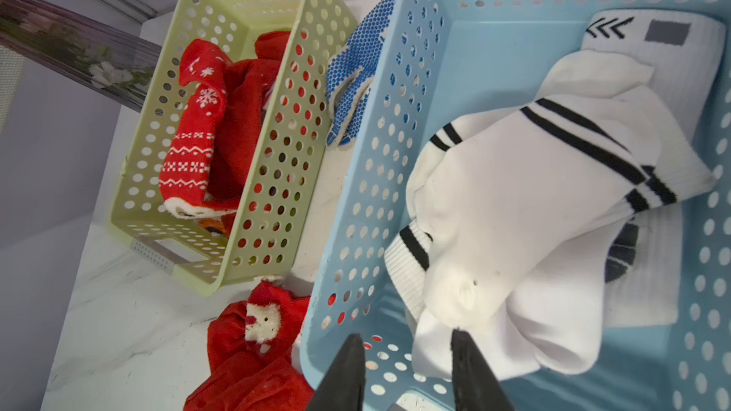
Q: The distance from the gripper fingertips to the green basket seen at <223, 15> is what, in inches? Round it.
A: 18 inches
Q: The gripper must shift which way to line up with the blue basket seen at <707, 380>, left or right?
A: Right
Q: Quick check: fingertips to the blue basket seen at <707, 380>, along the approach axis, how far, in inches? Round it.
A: 1 inch
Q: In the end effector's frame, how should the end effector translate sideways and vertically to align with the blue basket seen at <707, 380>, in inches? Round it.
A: 6 inches to the right, then 2 inches down
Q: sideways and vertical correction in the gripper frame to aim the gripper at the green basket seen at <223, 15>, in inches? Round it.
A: 9 inches to the left, then 4 inches up
